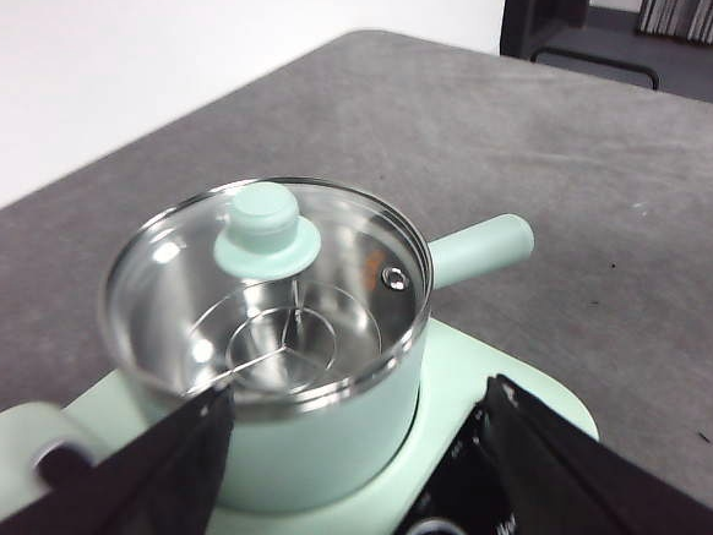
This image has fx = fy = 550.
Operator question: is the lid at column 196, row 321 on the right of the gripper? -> no
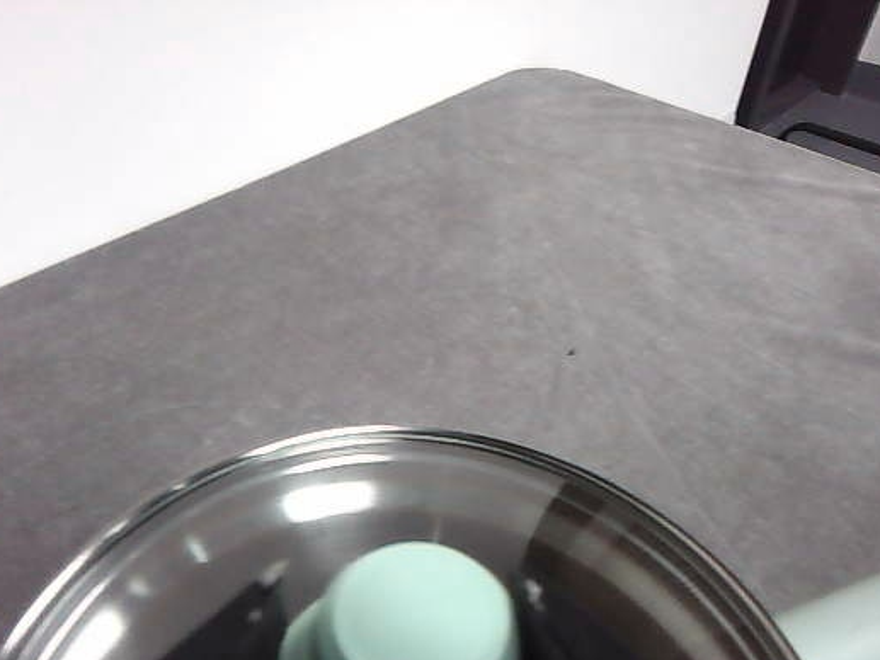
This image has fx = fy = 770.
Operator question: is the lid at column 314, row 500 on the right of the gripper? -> no
